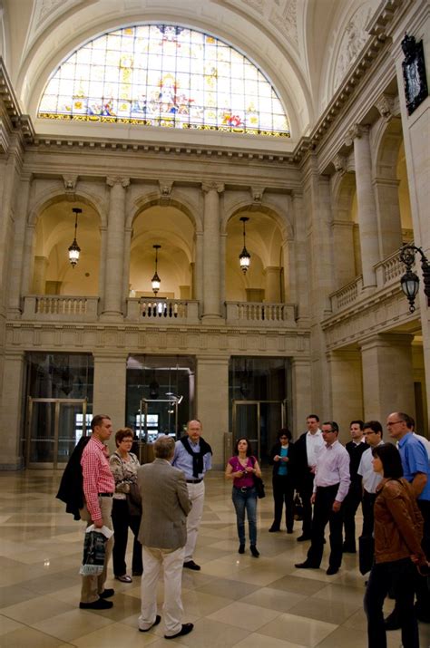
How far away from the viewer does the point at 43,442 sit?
64.5 feet

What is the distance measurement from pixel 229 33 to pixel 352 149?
9.39 metres

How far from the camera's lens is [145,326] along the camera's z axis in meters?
19.7

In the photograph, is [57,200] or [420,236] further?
[57,200]

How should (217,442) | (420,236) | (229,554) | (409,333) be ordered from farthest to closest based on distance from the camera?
(217,442)
(409,333)
(420,236)
(229,554)

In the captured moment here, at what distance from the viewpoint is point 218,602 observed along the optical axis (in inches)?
208

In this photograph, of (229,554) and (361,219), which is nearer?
(229,554)

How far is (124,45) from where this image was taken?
22.6 meters

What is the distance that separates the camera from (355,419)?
60.6 ft

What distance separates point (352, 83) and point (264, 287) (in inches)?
574

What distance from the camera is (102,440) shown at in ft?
17.8

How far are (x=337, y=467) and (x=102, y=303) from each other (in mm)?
14959

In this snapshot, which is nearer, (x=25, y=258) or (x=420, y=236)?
(x=420, y=236)

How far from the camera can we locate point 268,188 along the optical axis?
2177 cm

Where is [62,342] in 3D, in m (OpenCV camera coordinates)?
(-5.85, 0.69, 19.45)

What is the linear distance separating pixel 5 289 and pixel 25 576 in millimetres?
14678

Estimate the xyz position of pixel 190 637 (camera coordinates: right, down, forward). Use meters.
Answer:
(-0.22, 2.73, 4.41)

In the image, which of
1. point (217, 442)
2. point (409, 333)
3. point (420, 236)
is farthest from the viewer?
point (217, 442)

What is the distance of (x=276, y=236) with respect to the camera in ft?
87.9

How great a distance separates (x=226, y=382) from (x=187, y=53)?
15.0 m

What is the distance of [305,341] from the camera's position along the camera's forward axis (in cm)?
2055

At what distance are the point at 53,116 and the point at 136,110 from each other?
351 centimetres

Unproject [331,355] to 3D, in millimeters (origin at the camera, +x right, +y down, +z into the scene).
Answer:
(4360, 1188, 19016)
